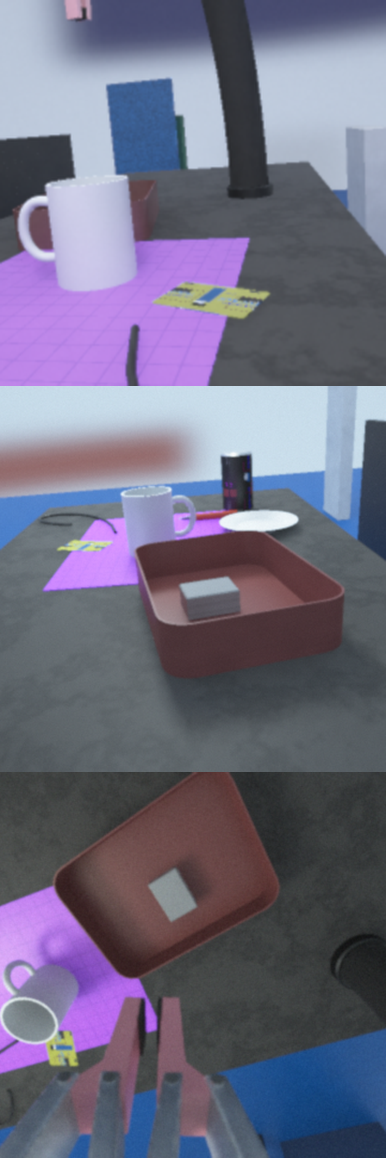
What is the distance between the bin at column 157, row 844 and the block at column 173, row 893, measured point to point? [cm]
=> Approx. 6.9 centimetres.
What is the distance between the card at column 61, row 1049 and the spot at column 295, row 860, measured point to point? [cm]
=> Approx. 51.1 centimetres.
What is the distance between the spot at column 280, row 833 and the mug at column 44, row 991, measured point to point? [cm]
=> Approx. 38.9 centimetres.
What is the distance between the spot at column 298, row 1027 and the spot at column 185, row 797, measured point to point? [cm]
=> Approx. 42.1 centimetres.
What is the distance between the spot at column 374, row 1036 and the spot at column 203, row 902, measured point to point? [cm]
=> Approx. 133.3 centimetres.
